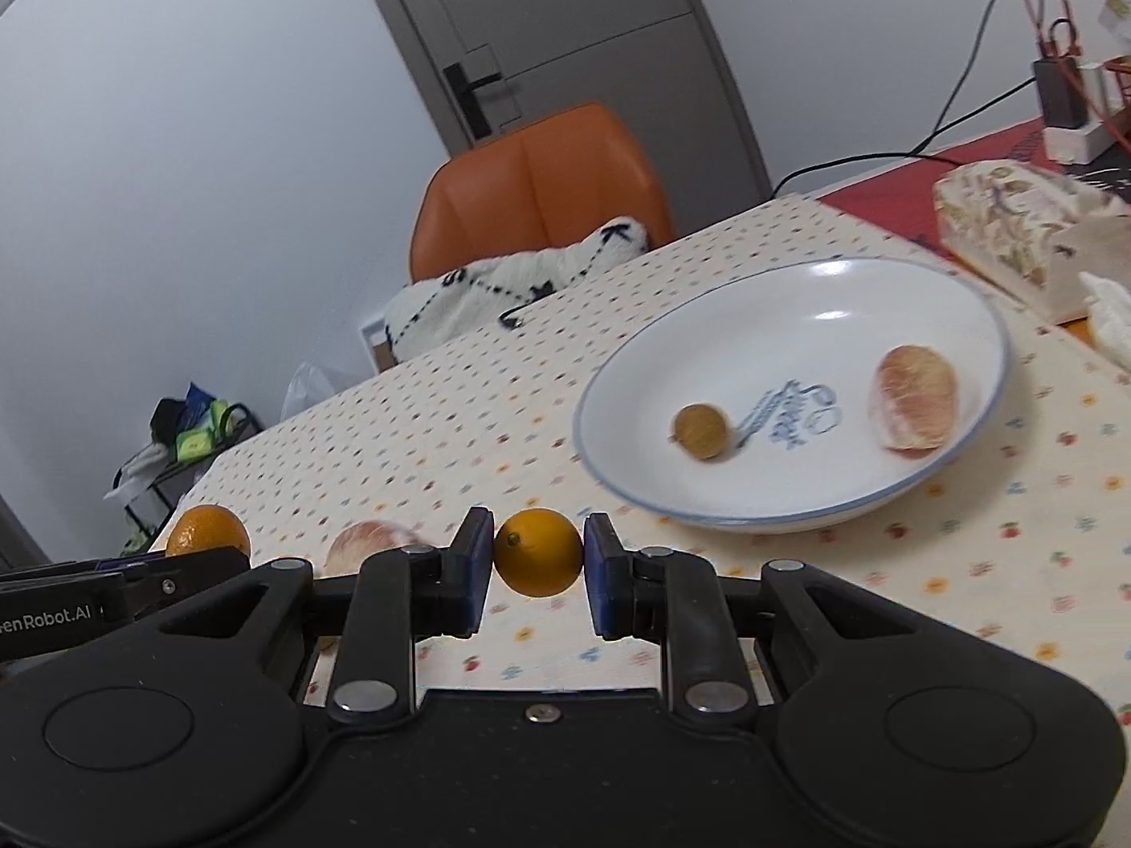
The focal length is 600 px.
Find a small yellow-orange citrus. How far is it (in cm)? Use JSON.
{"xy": [538, 550], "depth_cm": 12.6}
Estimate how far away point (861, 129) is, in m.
1.110
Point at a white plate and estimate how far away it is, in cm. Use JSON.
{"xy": [928, 299], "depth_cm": 25.9}
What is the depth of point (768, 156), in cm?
166.7
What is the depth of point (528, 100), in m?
1.619
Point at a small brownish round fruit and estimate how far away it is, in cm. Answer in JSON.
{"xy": [699, 430], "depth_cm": 26.7}
